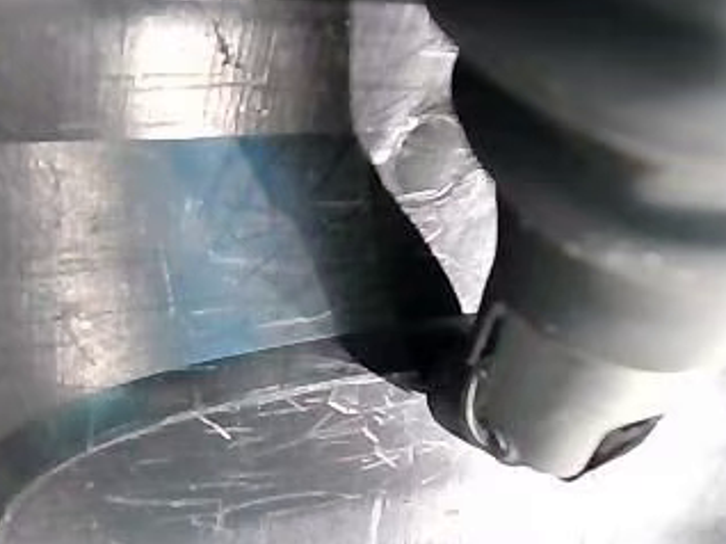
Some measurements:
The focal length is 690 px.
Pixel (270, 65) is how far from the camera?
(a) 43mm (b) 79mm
b
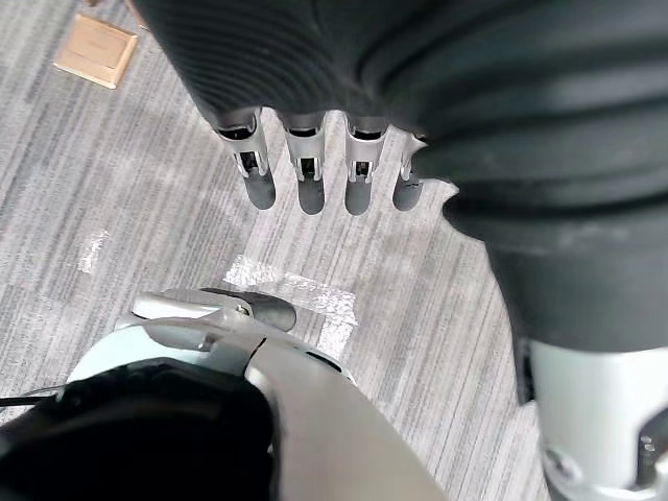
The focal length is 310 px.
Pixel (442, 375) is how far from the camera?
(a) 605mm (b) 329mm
a
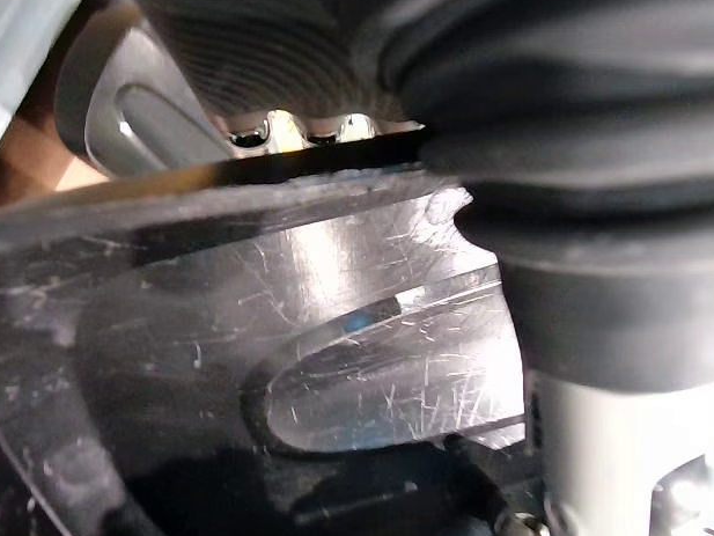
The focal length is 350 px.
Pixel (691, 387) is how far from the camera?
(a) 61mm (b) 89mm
a
